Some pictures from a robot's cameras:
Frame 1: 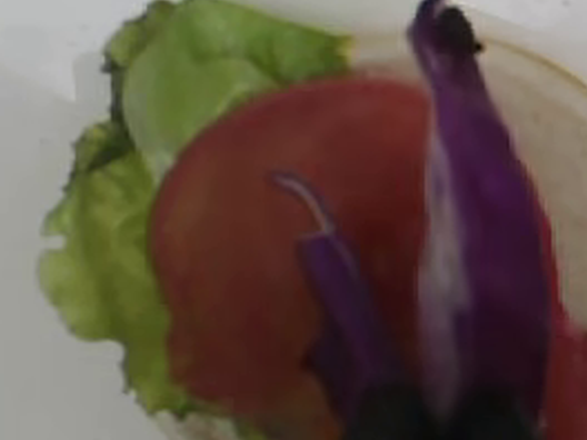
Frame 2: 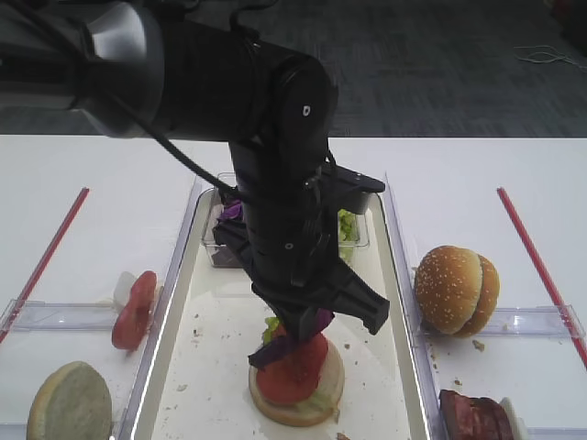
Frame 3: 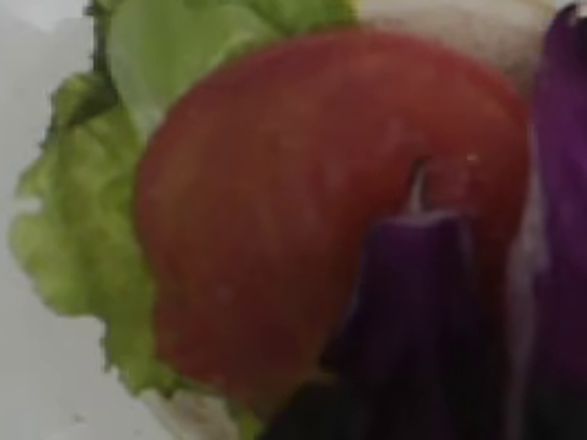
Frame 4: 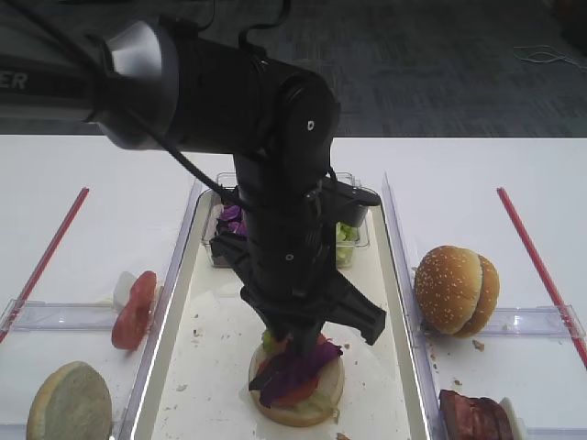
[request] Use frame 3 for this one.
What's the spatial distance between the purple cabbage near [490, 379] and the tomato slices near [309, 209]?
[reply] 3.0 centimeters
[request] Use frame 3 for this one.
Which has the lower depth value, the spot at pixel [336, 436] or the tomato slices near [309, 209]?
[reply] the spot at pixel [336, 436]
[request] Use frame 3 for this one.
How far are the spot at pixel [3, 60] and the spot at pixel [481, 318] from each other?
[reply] 8.4 centimeters
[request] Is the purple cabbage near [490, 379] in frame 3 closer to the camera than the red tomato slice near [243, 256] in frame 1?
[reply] yes
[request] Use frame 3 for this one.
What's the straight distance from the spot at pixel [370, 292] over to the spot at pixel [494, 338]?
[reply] 1.6 centimeters
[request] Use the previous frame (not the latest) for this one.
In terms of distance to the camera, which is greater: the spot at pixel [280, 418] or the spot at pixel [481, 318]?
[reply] the spot at pixel [481, 318]
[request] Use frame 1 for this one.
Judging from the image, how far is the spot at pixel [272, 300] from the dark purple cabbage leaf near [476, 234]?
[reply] 4.1 centimeters
